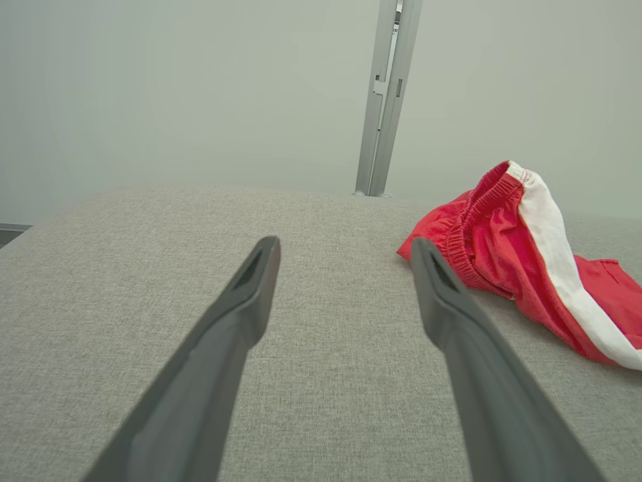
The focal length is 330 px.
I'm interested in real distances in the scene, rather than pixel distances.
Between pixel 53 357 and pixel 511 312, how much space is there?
343mm

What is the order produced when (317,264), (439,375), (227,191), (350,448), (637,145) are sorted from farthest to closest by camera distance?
(637,145) → (227,191) → (317,264) → (439,375) → (350,448)

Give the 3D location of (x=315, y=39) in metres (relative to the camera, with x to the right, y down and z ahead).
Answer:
(-0.010, -0.393, 0.620)

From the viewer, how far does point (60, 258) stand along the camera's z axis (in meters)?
0.30

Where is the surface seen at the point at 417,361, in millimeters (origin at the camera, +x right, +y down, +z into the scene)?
(68, 84, 230)

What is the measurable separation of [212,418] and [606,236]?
0.54m

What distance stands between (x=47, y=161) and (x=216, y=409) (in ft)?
3.10

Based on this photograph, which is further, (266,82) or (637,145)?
(637,145)

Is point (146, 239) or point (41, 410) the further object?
point (146, 239)

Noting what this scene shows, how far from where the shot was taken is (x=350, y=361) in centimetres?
22.7

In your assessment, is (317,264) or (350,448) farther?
(317,264)

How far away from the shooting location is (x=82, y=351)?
0.22 m

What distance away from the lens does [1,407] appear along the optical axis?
19.0 cm

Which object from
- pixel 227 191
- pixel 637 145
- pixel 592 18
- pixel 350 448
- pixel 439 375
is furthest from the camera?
pixel 637 145

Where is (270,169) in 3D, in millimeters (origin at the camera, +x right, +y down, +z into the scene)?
(-118, -167, 761)

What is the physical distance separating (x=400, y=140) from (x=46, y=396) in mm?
704

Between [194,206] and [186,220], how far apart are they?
0.04 meters

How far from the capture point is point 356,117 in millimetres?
698

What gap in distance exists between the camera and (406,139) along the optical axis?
0.72m

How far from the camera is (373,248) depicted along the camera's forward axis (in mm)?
340

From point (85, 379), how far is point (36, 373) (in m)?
0.03

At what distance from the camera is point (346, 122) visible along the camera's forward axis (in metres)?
0.70

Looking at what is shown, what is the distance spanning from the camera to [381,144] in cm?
72.9
